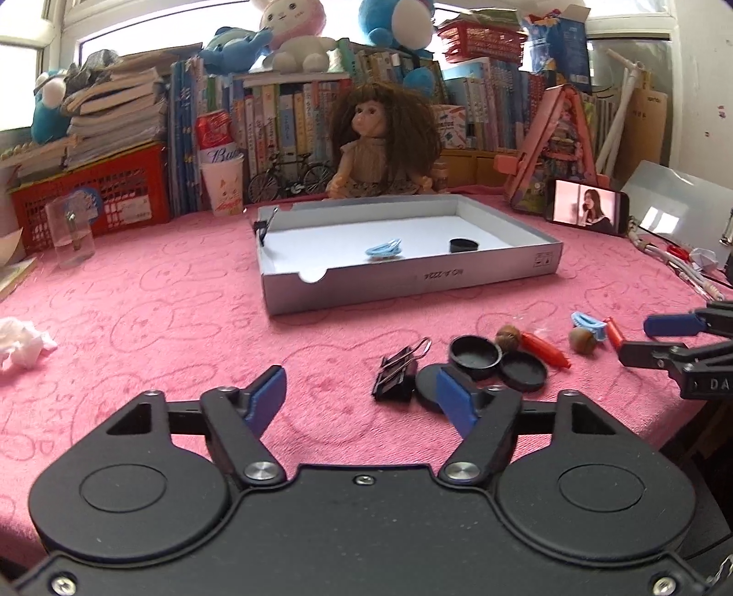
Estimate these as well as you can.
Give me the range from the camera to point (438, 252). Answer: Looks like 373 mm.
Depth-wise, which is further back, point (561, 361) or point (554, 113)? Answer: Point (554, 113) is deeper.
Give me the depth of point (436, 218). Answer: Looks like 490 mm.
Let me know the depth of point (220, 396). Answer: It's 91 mm away.
